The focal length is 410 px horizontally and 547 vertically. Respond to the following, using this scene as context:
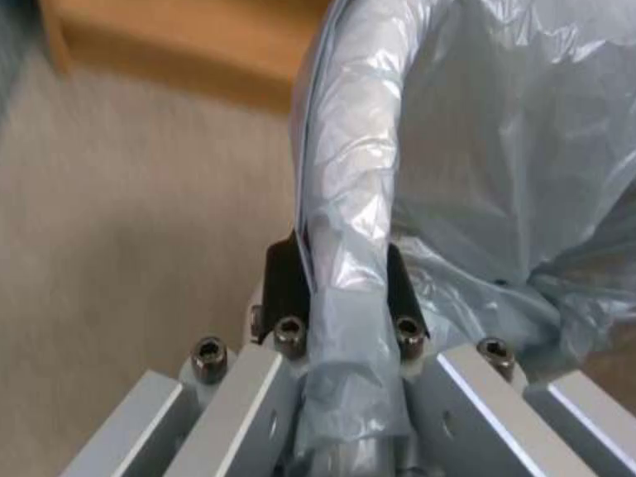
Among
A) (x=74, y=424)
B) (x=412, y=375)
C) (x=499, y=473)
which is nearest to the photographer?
(x=499, y=473)

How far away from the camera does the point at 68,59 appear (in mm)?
404

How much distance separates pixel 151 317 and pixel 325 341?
0.32 m

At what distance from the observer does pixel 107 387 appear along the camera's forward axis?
335mm

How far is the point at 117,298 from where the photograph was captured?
361 millimetres

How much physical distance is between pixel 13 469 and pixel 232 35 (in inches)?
13.91

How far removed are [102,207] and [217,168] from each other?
0.12m

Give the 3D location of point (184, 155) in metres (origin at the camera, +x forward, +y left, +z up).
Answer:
(0.434, 0.147, 0.069)

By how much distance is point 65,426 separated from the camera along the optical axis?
1.032ft

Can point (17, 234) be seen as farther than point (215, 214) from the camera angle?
No

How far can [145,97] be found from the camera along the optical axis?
0.43 m

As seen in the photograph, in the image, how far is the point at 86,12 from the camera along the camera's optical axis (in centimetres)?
37.2

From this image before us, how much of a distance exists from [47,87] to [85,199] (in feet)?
0.36

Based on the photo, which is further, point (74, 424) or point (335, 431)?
point (74, 424)

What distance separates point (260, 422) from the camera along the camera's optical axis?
0.08m

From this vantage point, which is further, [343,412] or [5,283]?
[5,283]

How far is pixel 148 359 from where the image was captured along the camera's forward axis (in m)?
0.36

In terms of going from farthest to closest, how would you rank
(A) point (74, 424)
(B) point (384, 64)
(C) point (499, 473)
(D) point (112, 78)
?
1. (D) point (112, 78)
2. (A) point (74, 424)
3. (B) point (384, 64)
4. (C) point (499, 473)

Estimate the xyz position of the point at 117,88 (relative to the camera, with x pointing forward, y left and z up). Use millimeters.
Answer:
(424, 220, 123)

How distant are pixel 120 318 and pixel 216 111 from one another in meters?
0.21

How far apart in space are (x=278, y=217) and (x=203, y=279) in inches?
3.97

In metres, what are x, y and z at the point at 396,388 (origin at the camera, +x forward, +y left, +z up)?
(0.096, -0.018, -0.026)

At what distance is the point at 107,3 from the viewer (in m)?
0.38
